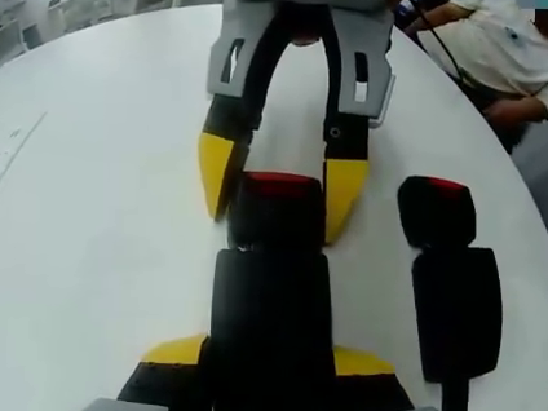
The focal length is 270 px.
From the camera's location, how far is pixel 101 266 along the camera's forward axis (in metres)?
0.136

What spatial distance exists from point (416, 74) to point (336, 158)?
310 millimetres

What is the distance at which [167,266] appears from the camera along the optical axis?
14.0 cm

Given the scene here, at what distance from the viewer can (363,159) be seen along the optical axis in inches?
5.17

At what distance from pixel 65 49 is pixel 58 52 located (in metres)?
0.018

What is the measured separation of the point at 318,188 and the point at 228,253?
0.204 feet

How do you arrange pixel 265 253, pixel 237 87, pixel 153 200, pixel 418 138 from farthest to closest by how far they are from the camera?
pixel 418 138 > pixel 153 200 > pixel 237 87 > pixel 265 253

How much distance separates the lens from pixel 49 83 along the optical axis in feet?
0.932

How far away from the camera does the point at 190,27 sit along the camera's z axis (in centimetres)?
37.7

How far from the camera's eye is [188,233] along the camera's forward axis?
154 mm

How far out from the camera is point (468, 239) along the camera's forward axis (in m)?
0.138

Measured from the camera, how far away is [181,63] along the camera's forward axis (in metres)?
0.285

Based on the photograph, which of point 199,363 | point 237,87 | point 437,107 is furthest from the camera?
point 437,107

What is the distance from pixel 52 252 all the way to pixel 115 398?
0.104 metres

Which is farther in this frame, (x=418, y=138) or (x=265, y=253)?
(x=418, y=138)

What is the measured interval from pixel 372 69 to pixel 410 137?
13.0cm

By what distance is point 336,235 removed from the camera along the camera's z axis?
0.159 meters

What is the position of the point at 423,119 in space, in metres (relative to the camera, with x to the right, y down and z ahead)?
(0.158, -0.092, 0.250)

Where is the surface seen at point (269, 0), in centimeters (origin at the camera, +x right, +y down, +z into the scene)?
(-0.1, -11.2, 11.9)

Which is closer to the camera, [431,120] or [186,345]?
[186,345]

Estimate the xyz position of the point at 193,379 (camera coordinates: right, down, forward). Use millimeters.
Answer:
(-26, 57, 74)

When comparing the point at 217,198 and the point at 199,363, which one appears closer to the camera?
the point at 199,363

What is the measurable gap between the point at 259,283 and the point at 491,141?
1.079ft
